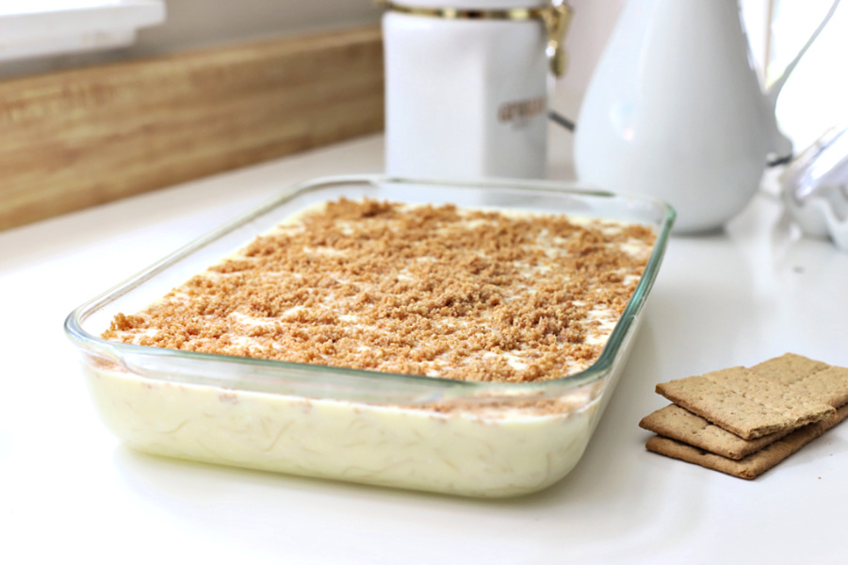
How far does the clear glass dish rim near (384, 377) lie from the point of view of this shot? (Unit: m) ~0.571 m
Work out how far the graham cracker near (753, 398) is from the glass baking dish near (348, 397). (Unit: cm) ~20.5 cm
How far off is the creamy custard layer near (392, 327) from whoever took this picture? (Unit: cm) ~67.6 cm
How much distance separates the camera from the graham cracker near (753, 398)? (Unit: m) ~0.654 m
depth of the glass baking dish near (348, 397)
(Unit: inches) ~22.9 in
